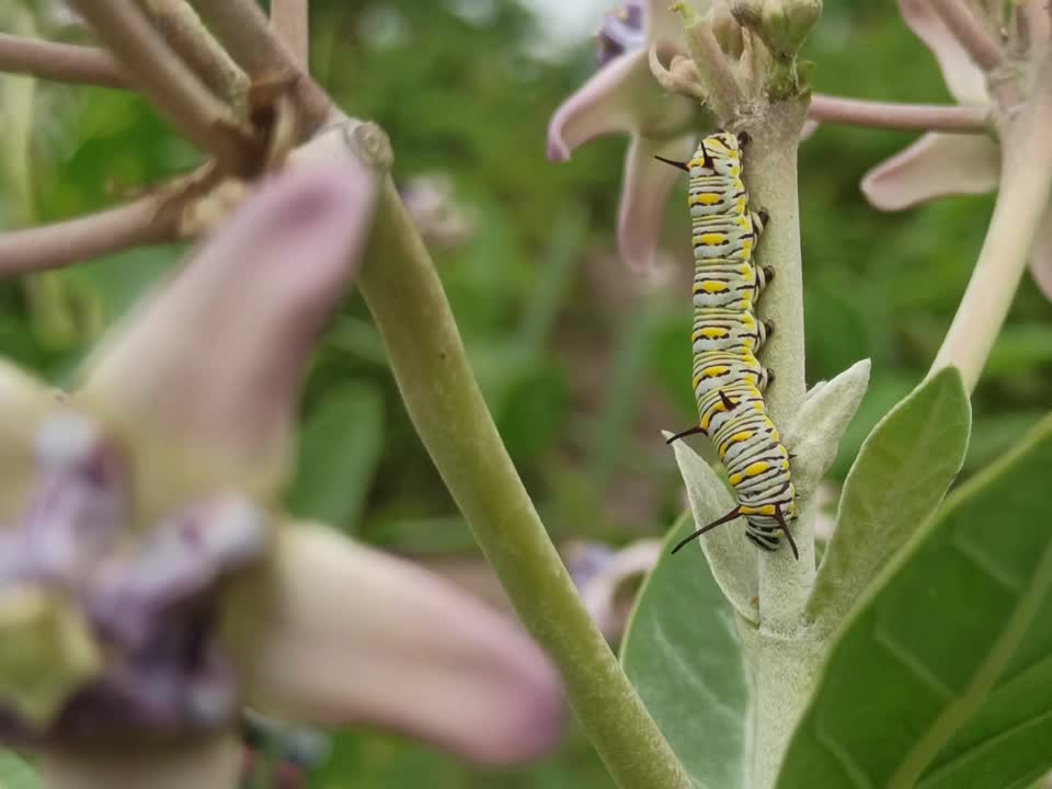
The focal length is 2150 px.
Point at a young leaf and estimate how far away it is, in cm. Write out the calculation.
Location: (692, 667)
Edges: (670, 533), (720, 788)
Span in the image = √((720 − 670)² + (788 − 533)²) = 260 px
True span ≈ 2.2 cm
Depth = focal length × true span ÷ span in the image = 2150 × 2.2 ÷ 260 = 18.2 cm
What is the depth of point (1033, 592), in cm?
13.2
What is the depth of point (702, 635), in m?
0.189
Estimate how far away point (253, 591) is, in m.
0.116
